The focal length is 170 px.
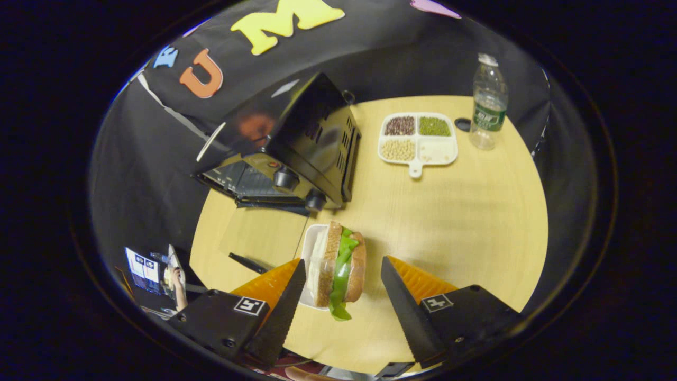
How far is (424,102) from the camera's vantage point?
0.336 metres

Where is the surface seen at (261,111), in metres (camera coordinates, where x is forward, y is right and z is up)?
(0.225, -0.127, 0.154)

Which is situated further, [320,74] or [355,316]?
[320,74]

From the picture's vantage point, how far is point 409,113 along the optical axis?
32.2cm

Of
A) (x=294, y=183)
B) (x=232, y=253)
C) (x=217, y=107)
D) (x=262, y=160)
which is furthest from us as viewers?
(x=217, y=107)

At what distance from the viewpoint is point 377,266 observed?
23.0 centimetres

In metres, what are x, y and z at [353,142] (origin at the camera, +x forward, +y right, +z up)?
(0.330, 0.029, 0.121)

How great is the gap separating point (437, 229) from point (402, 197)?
0.082m

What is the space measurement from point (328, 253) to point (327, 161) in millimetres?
151

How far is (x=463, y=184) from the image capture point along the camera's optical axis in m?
0.223

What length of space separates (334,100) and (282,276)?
313mm

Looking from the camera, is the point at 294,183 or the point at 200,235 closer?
the point at 294,183

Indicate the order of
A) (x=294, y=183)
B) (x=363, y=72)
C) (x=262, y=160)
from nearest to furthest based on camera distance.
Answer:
(x=262, y=160) < (x=294, y=183) < (x=363, y=72)

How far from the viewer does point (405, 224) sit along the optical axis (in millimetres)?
241

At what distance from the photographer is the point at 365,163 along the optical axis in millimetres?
328

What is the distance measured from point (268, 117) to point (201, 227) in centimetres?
71.7

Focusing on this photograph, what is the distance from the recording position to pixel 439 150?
0.837 feet

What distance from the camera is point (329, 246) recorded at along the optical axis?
15.3 centimetres

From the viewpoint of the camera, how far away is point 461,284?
0.157 m

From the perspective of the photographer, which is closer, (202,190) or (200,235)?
(200,235)

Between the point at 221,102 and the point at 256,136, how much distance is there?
0.666 meters

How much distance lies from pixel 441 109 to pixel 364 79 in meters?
0.278

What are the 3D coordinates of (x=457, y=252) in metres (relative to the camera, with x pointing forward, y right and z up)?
(0.186, 0.168, -0.094)
